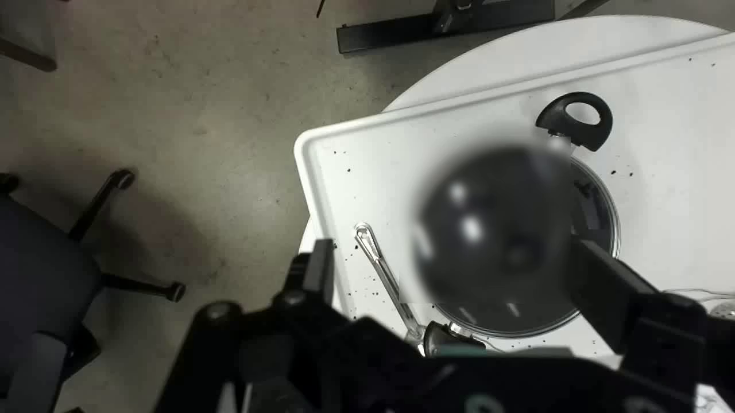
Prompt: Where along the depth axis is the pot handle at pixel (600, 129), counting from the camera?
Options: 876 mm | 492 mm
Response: 492 mm

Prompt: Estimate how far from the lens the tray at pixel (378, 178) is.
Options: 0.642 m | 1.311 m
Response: 0.642 m

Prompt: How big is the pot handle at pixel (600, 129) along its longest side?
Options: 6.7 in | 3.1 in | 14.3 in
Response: 3.1 in

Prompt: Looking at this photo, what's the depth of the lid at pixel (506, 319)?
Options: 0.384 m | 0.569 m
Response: 0.569 m

